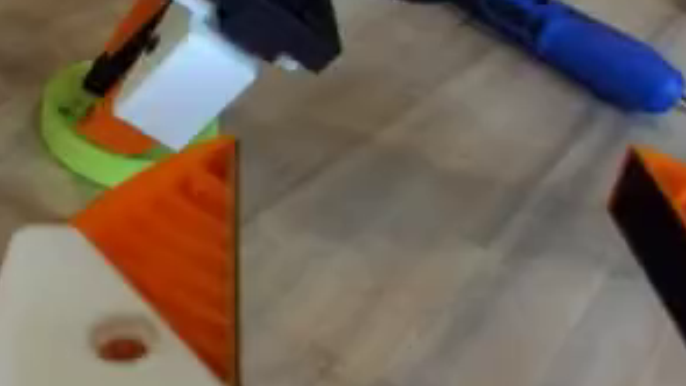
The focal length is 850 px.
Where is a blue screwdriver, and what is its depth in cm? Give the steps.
Pixel: (573, 43)
Edges: (554, 66), (580, 14)
Span in pixels = √((580 - 554)² + (66 - 14)²) = 58 px
Physical span ≈ 4.2 cm
Depth = focal length × physical span / span in pixels = 850 × 4.2 / 58 = 61.6 cm
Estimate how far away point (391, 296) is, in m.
0.407
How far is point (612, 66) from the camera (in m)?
0.607
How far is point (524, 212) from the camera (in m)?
0.490
